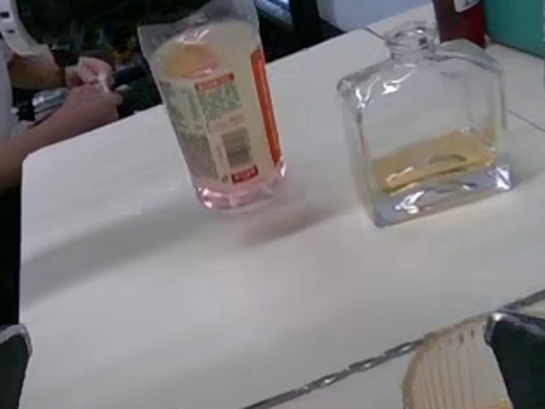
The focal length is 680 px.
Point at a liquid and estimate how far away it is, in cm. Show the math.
Pixel: (208, 69)
Opposite edges: (177, 133), (270, 102)
Size in the image = √((270 - 177)² + (133 - 102)²) = 98 px
Physical size ≈ 6.5 cm
Depth = focal length × physical size / size in the image = 680 × 6.5 / 98 = 45.1 cm
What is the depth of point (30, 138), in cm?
94.2
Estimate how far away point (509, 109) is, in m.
0.494
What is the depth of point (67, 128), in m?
0.954
